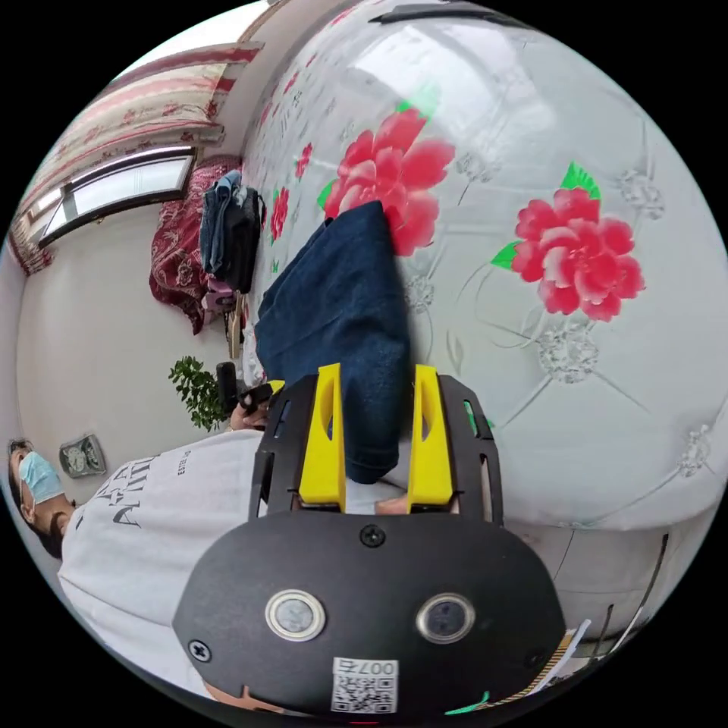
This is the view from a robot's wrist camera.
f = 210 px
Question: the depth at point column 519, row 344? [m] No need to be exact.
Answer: 0.11 m

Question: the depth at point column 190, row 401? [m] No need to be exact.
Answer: 0.96 m

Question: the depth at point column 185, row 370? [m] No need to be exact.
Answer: 0.87 m

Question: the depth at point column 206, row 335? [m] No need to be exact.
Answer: 1.34 m

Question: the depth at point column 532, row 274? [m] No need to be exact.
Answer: 0.09 m

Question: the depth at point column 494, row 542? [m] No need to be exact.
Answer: 0.04 m

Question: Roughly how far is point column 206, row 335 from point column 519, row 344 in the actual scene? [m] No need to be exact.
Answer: 1.77 m

